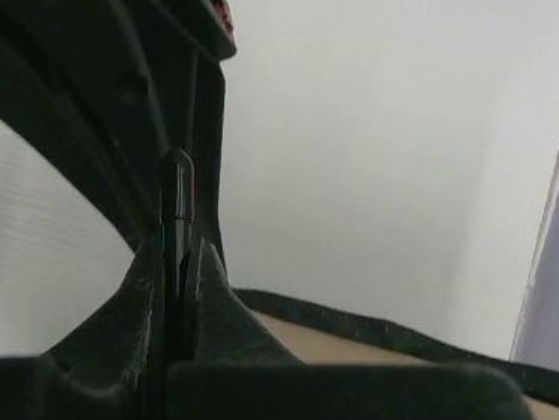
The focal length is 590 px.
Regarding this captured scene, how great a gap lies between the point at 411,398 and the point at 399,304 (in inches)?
21.36

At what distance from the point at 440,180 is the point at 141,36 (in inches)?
18.25

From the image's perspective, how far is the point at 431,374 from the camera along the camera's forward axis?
0.035 meters

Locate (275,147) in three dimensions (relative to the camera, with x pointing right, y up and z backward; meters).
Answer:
(-0.004, 0.051, -0.480)

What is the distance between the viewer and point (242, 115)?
0.461 metres

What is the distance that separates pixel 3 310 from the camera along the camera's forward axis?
1.242ft

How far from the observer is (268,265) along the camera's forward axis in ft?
1.589

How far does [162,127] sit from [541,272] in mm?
606

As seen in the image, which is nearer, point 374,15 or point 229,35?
point 229,35

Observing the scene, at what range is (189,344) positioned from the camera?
0.086m

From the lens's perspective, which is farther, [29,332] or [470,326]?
[470,326]

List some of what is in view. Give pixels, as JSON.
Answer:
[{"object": "thin black pole", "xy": [181, 184]}]

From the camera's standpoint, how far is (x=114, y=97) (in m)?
0.138

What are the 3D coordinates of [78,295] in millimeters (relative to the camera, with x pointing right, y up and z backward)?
(-142, -60, -404)

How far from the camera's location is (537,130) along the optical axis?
64.3 centimetres

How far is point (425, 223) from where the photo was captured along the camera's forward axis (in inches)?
22.48

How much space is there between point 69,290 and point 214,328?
13.42 inches

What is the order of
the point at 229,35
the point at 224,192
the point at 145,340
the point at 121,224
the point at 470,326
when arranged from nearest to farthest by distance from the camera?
1. the point at 145,340
2. the point at 121,224
3. the point at 229,35
4. the point at 224,192
5. the point at 470,326
